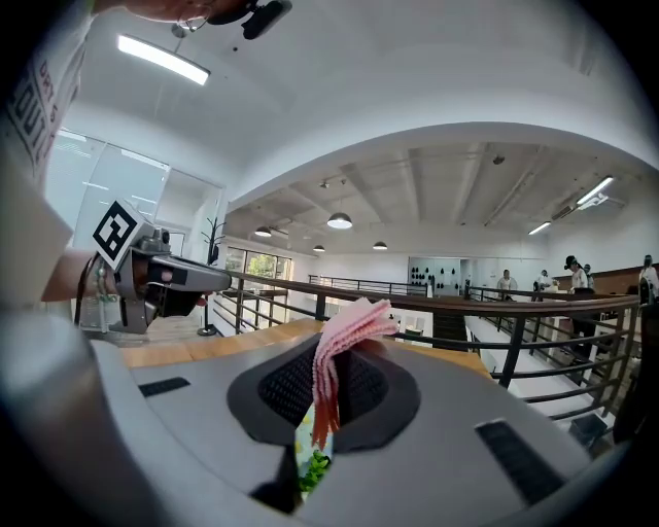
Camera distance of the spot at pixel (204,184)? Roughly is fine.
It's roughly 2.0 meters from the lens.

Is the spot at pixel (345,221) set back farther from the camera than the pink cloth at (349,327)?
yes

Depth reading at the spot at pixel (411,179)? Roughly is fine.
It's roughly 3.3 meters from the lens.

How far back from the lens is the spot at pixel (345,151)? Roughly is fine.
Approximately 1.2 meters.

